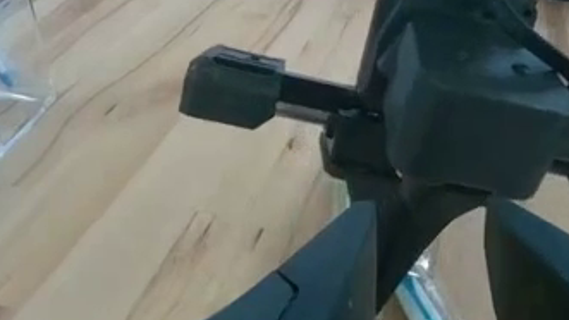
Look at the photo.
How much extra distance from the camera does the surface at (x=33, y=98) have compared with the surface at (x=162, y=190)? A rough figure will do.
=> 6 centimeters
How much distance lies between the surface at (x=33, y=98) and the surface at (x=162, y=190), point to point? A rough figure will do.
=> 12 centimeters
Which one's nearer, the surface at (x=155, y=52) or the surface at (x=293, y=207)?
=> The surface at (x=293, y=207)
